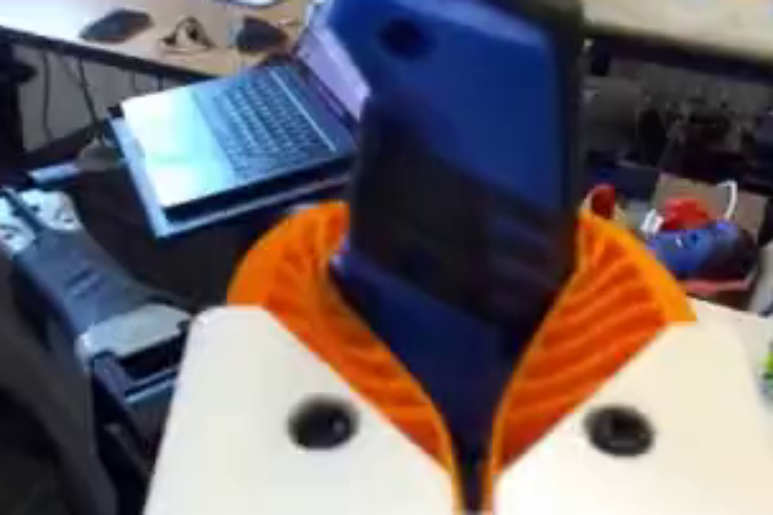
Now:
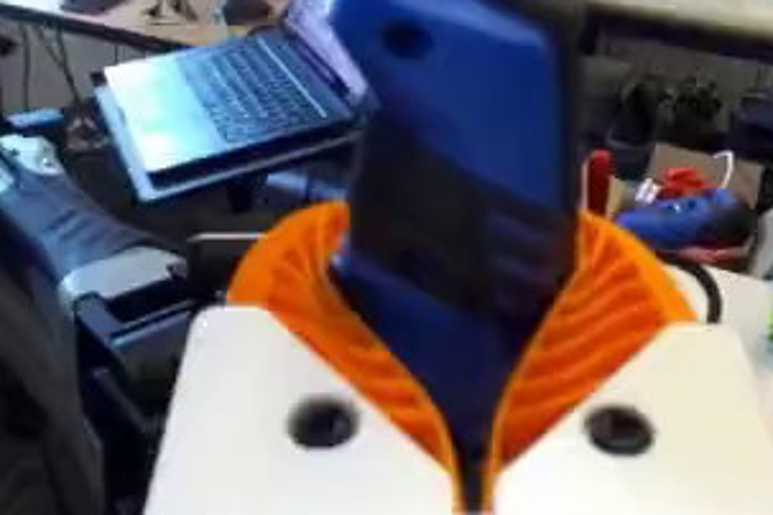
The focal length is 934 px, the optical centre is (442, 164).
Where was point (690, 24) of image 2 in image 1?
[700, 47]
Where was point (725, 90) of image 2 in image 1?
[737, 111]
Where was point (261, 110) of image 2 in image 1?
[273, 145]
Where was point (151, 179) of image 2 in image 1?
[166, 214]
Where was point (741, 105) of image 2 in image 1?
[754, 124]
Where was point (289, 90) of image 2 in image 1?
[300, 124]
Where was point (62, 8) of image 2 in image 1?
[82, 37]
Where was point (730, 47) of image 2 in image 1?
[740, 71]
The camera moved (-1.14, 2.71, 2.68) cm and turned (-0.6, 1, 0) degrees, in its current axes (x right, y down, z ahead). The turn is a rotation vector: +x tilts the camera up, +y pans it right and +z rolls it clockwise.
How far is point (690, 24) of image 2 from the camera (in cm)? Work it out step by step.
In image 1: (700, 47)
Lens distortion: small
With the camera's turn undone = (700, 47) rotated by (0.6, -1, 0) degrees = (683, 38)
Disparity in y = 38 - 24 = 14 px
Pixels from centre = 38 - 164 = -126 px
Depth = (focal length * move down - pixels from centre * move ahead) / disparity = (934 * 2.71 - (-126) * 2.68) / 14 = (2531.14 - (-337.68)) / 14 = 2868.82 / 14 = 204.9 cm
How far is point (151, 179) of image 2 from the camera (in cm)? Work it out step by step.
In image 1: (166, 214)
Lens distortion: small
With the camera's turn undone = (166, 214) rotated by (0.6, -1, 0) degrees = (148, 204)
Disparity in y = 204 - 179 = 25 px
Pixels from centre = 204 - 164 = 40 px
Depth = (focal length * move down - pixels from centre * move ahead) / disparity = (934 * 2.71 - 40 * 2.68) / 25 = (2531.14 - 107.2) / 25 = 2423.94 / 25 = 97.0 cm
